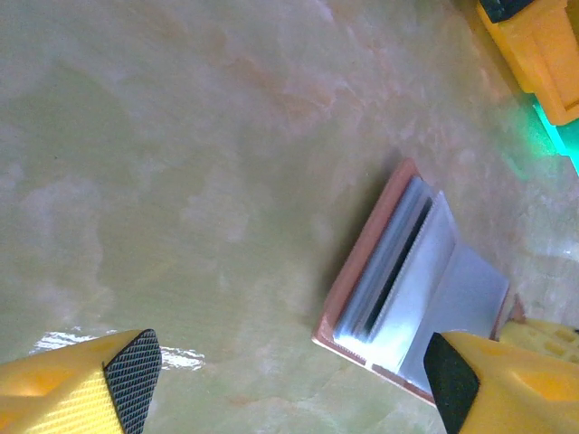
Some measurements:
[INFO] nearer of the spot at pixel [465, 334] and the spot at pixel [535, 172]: The spot at pixel [465, 334].
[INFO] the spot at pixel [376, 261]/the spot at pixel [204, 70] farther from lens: The spot at pixel [376, 261].
